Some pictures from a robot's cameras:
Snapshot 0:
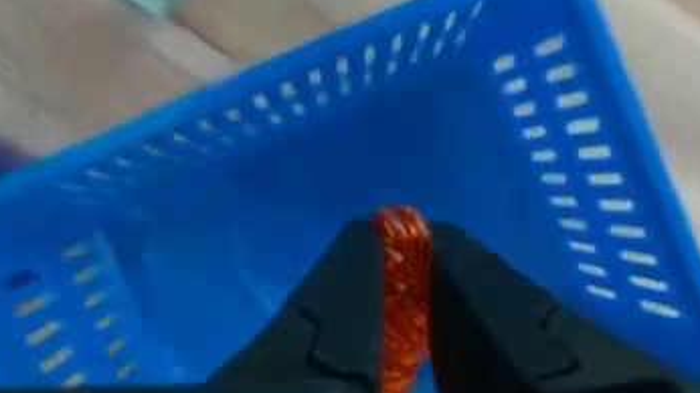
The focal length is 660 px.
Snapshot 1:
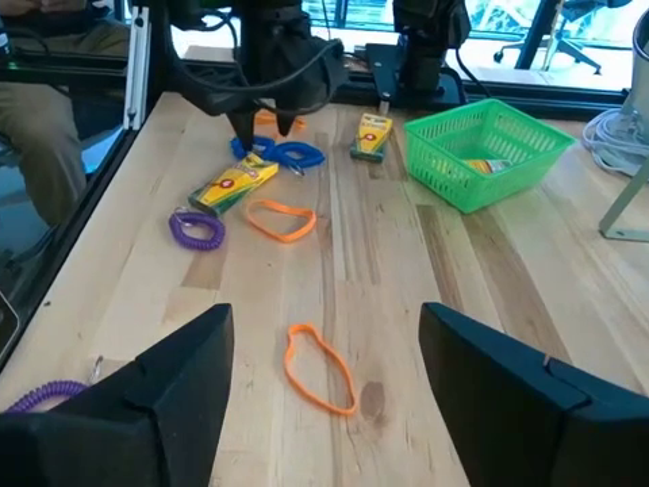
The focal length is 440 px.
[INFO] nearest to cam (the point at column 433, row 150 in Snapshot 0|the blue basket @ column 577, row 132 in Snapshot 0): blue basket @ column 577, row 132 in Snapshot 0
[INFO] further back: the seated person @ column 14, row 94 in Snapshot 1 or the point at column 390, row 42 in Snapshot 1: seated person @ column 14, row 94 in Snapshot 1
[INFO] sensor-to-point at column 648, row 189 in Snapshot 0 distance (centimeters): 14.7
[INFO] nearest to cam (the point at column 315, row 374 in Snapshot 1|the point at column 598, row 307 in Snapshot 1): point at column 315, row 374 in Snapshot 1
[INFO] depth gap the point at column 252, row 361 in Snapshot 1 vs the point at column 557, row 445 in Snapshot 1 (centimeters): 24.1
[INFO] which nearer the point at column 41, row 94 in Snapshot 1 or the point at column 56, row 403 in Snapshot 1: point at column 56, row 403 in Snapshot 1
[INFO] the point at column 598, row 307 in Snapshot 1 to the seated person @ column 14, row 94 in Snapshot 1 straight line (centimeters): 115.7
